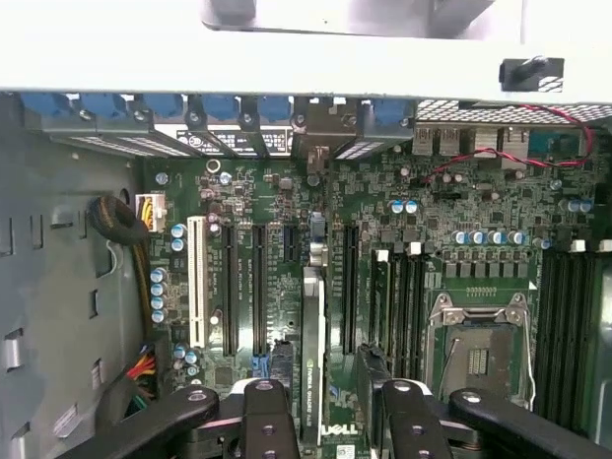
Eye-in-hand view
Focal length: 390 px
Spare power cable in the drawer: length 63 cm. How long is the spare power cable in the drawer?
The spare power cable is 63 cm long.
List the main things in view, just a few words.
Motherboard, expansion slots, card, memory slots, CPU socket, wires, metal case, gripper
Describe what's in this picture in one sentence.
A black two-fingered gripper is over an open Dell computer case, with a green motherboard, expansion slots, a card and memory slots in view.
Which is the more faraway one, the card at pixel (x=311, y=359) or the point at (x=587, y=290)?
the point at (x=587, y=290)
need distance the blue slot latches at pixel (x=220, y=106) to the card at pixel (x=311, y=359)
about 13.2 centimetres
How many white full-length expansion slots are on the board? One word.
One
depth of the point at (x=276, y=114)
about 14.2 centimetres
